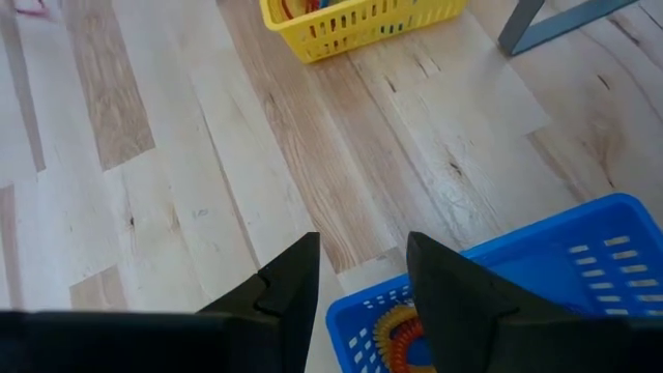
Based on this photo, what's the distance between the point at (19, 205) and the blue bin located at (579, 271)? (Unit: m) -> 0.394 meters
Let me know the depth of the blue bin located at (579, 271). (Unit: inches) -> 7.6 inches
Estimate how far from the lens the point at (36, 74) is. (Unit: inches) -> 11.6 inches
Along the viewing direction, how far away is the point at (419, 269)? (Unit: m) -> 0.092 meters
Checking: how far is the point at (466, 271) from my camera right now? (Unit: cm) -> 7.5 centimeters
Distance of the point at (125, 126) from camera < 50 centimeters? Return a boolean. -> true
